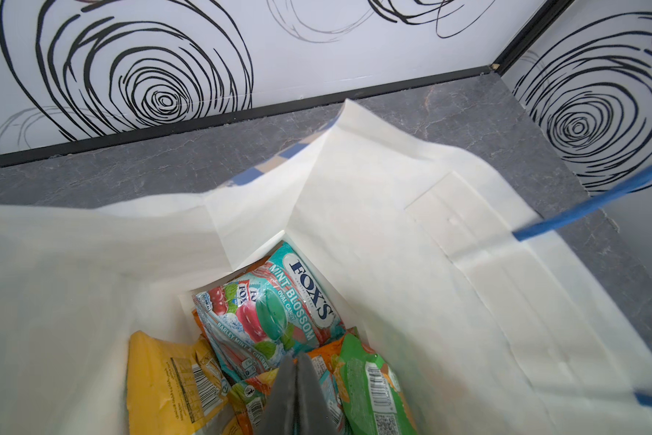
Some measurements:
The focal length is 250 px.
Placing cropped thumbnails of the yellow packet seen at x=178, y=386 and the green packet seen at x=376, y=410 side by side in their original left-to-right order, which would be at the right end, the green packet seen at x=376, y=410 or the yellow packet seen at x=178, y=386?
The green packet
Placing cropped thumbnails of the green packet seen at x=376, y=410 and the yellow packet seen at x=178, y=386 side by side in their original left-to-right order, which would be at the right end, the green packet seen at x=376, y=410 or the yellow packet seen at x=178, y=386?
The green packet
